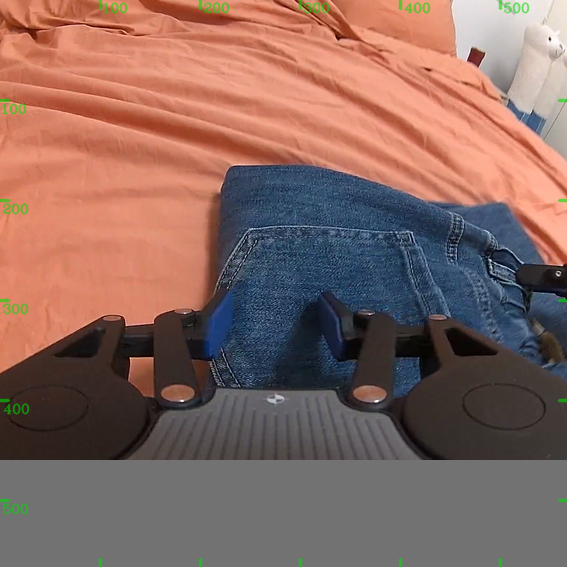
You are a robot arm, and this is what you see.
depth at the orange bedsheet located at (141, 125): 283 millimetres.
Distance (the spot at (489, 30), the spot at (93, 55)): 1999 millimetres.
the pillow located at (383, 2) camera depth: 800 millimetres.
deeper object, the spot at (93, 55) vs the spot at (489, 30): The spot at (489, 30).
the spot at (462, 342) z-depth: 83 millimetres.
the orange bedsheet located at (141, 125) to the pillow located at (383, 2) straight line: 915 millimetres.
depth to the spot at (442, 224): 209 millimetres.
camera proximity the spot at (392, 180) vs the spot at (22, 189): The spot at (22, 189).
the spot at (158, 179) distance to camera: 253 millimetres.
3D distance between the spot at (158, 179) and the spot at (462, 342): 243 millimetres.
